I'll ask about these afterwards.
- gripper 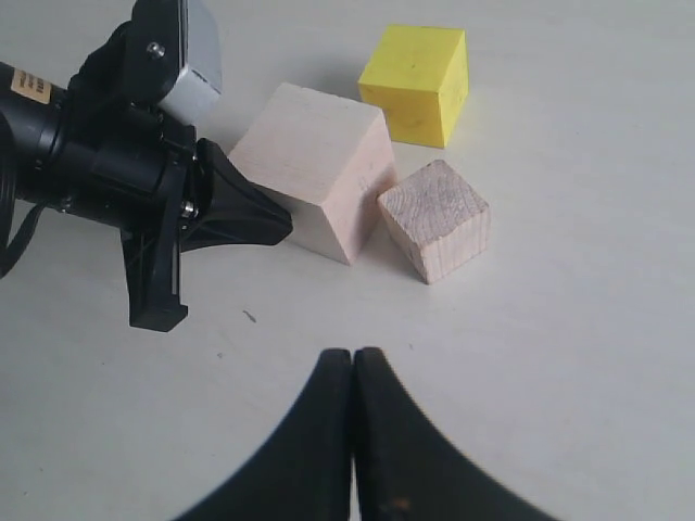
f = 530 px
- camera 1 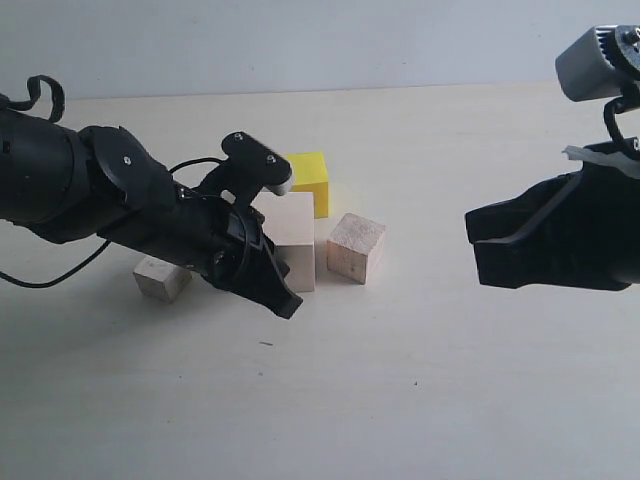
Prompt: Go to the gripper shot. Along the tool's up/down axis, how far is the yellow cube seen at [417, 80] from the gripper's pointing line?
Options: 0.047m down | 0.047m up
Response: 0.047m up

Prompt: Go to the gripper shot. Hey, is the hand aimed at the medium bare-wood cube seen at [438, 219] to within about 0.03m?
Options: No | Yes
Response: No

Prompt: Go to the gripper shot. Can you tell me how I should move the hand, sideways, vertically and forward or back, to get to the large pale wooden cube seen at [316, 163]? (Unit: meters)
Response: 0.017m to the left; 0.004m up; 0.219m forward.

